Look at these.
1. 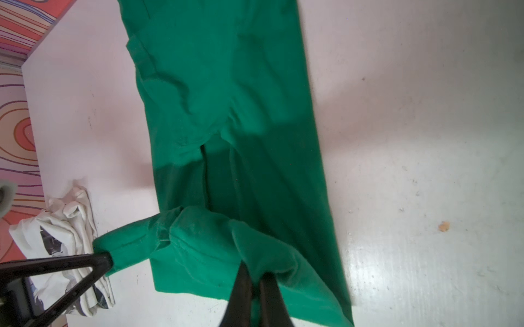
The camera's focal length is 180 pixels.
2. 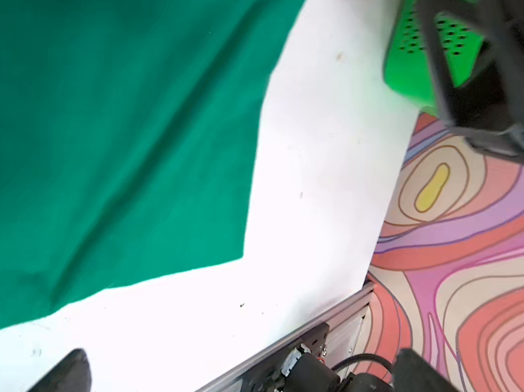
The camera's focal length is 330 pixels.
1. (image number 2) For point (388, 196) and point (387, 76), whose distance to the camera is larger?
point (388, 196)
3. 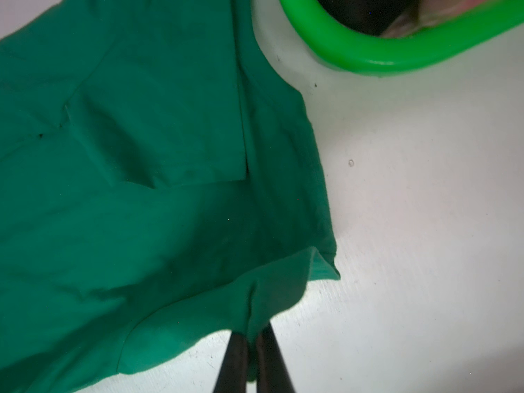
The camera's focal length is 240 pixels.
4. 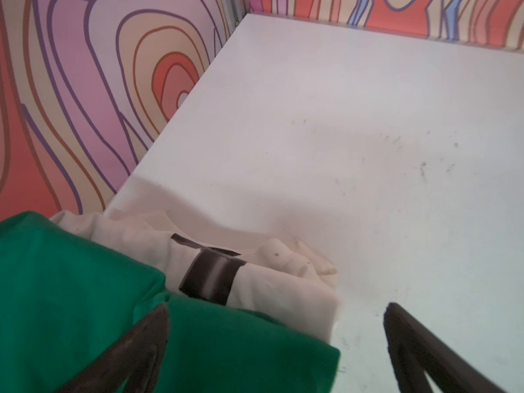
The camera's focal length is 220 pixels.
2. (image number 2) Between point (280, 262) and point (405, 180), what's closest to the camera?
point (280, 262)
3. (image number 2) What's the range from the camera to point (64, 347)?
19.5 cm
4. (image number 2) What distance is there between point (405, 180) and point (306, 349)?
37.6 cm
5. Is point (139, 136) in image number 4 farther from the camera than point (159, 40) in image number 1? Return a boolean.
true
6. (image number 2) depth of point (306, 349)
46.5 cm
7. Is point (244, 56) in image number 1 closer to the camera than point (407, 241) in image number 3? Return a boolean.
true
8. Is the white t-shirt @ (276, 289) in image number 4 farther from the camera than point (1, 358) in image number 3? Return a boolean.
false
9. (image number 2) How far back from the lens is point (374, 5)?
34.8 cm
